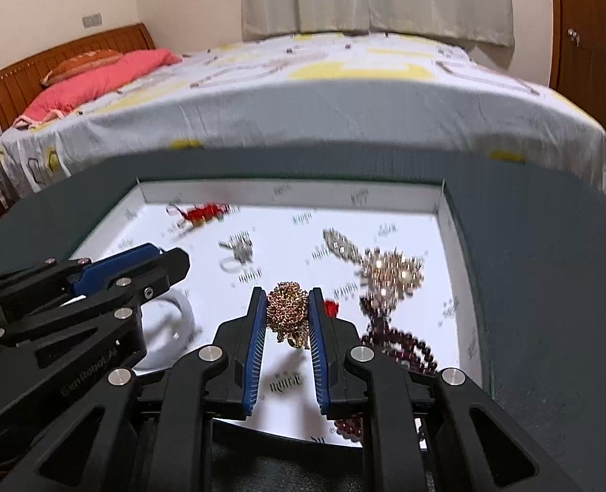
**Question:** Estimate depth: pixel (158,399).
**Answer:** Looks like 63mm.

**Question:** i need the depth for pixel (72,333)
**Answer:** 72mm or so.

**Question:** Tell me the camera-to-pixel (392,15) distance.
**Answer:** I'd say 1256mm.

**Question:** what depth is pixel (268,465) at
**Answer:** Roughly 126mm.

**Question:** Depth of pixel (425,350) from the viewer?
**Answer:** 153mm.

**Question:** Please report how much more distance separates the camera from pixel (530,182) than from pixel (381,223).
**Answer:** 54mm.

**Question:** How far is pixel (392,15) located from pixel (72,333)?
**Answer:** approx 1870mm

